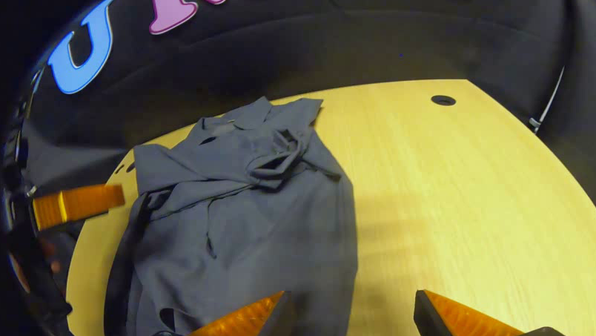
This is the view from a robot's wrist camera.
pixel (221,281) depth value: 0.22 m
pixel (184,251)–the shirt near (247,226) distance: 0.10 m
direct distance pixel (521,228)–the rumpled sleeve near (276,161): 0.33 m
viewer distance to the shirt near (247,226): 0.29 m
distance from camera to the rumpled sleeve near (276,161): 0.32 m
